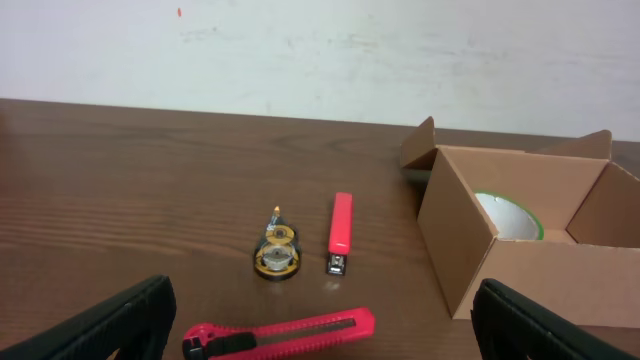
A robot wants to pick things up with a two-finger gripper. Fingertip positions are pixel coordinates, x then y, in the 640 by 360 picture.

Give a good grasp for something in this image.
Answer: [[319, 232], [358, 237]]

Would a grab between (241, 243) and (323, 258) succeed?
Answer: No

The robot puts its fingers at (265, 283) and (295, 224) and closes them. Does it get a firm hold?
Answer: Yes

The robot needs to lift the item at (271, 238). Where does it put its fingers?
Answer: [[255, 283], [296, 224]]

